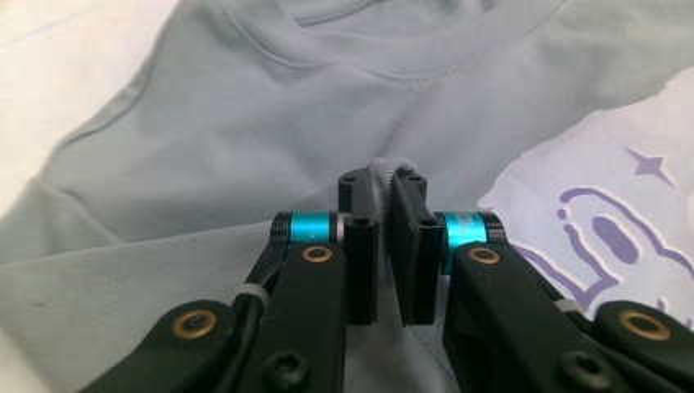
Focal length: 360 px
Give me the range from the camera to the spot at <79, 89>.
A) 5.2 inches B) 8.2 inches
A) 5.2 inches

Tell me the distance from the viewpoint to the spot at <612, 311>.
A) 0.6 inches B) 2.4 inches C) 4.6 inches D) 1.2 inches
B) 2.4 inches

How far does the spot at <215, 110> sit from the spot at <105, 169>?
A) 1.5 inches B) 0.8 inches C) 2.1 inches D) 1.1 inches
A) 1.5 inches

